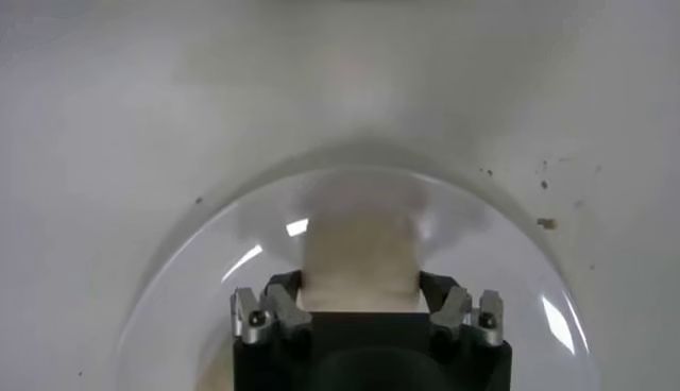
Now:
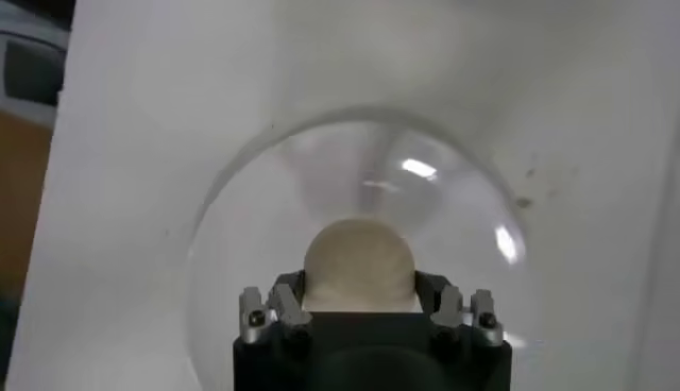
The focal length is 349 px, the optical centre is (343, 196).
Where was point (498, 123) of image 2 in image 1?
[485, 133]
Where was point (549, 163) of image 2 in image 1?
[563, 166]
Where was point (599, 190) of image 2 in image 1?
[636, 185]
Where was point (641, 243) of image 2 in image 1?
out of view
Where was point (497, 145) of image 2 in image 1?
[492, 159]
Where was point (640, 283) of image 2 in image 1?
out of view
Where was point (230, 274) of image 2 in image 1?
out of view
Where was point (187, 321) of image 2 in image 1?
out of view
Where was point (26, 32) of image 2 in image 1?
out of view
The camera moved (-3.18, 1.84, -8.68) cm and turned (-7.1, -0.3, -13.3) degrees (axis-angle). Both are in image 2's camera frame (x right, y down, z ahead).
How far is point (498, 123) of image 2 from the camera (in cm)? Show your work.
Match in image 1: (485, 133)
Lens distortion: small
With the camera's turn undone = (485, 133) rotated by (7.1, 0.3, 13.3) degrees = (507, 123)
Shift in x = 507 − 498 = 9 px, too small to triangulate
Depth by eye ≈ 35.5 cm
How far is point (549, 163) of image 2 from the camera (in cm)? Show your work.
Match in image 1: (563, 166)
Lens distortion: small
With the camera's turn undone = (563, 166) rotated by (7.1, 0.3, 13.3) degrees = (574, 175)
Shift in x = 574 − 549 = 25 px
Pixels from centre = 574 − 343 = 231 px
Depth = (focal length × move right − pixels from centre × move ahead) / shift = (349 × (-3.18) − 231 × (-8.68)) / 25 = (-1109.82 − (-2005.08)) / 25 = 895.26 / 25 = 35.8 cm
